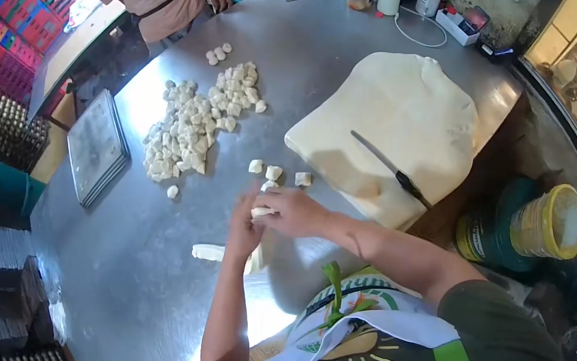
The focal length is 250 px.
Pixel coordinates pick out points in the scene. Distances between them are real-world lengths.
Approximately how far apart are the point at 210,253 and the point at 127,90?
84.8 cm

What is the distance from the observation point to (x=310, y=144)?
0.68 m

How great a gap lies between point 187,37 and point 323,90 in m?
0.71

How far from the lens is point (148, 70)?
933 mm

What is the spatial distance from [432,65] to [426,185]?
0.45 metres

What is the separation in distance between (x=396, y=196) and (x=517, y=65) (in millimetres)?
853

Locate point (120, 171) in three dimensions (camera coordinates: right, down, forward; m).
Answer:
(-0.636, -0.033, 0.799)

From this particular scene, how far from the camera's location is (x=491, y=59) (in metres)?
0.70

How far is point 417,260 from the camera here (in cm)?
34.5

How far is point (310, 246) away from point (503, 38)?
1093 mm

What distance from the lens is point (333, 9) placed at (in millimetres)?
885

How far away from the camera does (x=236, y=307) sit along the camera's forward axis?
1.396 feet

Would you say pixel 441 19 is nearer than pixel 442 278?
No

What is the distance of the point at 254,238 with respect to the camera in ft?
1.62

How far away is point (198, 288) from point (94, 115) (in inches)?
35.07

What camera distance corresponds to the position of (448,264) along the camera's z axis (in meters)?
0.32

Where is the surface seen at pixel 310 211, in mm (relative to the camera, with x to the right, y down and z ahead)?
(38, 54, 434)

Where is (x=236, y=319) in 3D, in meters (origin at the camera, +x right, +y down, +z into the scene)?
(-0.100, 0.258, 0.413)

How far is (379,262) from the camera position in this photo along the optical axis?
37.9 cm
